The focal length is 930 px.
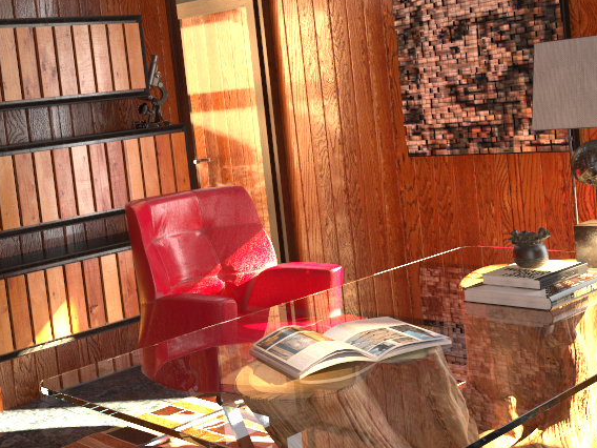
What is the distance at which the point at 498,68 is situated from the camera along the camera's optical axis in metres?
4.30

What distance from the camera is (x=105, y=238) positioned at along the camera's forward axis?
14.8 ft

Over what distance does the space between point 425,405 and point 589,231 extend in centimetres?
131

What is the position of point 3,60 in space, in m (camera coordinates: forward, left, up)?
(3.84, 1.25, 0.69)

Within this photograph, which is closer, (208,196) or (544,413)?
(544,413)

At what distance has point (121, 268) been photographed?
14.1 feet

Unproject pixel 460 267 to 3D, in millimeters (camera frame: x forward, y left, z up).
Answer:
(3272, -556, -147)

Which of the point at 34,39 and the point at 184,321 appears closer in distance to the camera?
the point at 184,321

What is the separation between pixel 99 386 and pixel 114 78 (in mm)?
2254

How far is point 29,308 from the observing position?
399cm

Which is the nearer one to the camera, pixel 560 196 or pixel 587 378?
pixel 587 378

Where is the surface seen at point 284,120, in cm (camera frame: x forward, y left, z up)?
(541, 8, 60)

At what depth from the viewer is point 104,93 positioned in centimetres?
424

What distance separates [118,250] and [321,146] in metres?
1.45

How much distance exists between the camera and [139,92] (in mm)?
4371

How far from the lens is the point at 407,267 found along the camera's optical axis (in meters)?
3.36

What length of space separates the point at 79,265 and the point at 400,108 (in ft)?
5.96

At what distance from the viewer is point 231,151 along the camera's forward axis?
222 inches

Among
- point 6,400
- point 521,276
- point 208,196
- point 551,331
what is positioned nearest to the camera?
point 551,331

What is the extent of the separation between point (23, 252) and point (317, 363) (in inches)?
97.2

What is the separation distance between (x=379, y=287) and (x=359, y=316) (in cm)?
36

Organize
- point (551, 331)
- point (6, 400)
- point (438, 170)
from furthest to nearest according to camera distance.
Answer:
1. point (438, 170)
2. point (6, 400)
3. point (551, 331)

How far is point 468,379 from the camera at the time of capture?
2.09 metres
